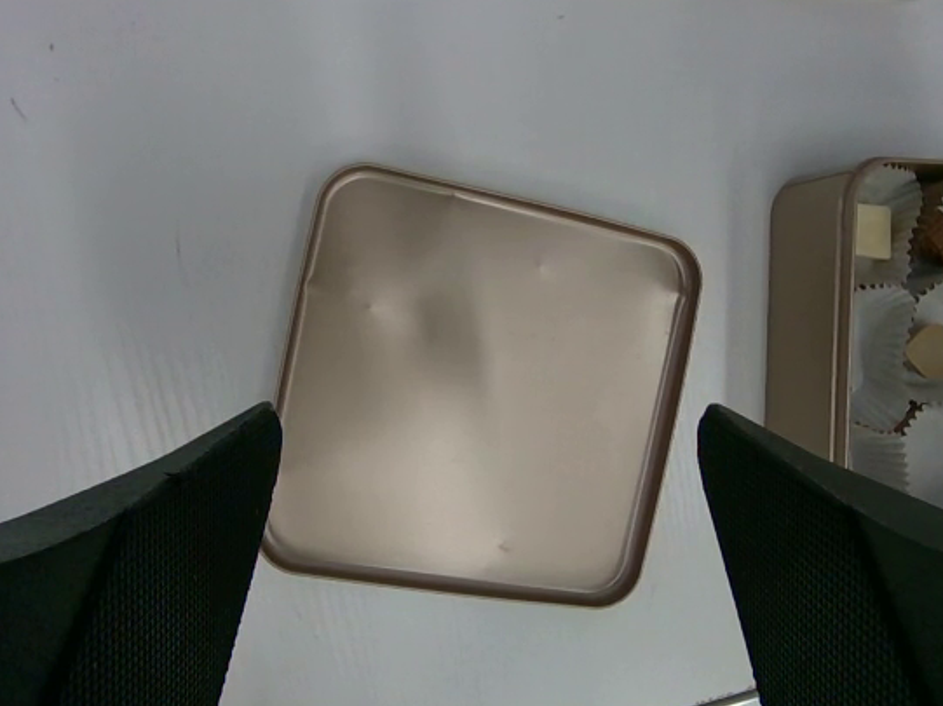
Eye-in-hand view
| the tray located at column 488, row 353 width (real) | 19 cm |
| range to the tray located at column 488, row 353 | 32 cm |
